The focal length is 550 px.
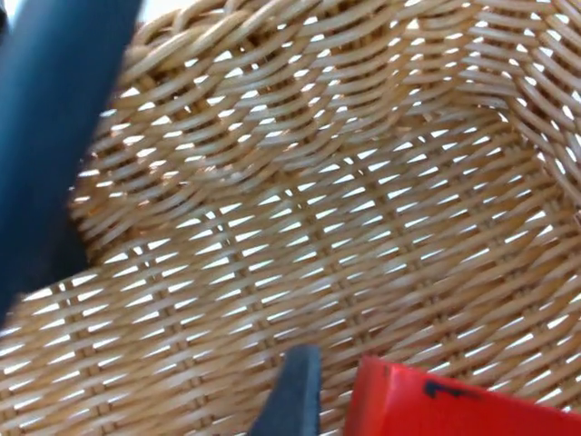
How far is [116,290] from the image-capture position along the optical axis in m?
0.183

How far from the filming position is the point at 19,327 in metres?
0.178

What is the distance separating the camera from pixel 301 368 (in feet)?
0.335

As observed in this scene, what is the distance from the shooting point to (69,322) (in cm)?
17.9

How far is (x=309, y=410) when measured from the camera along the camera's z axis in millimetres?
87
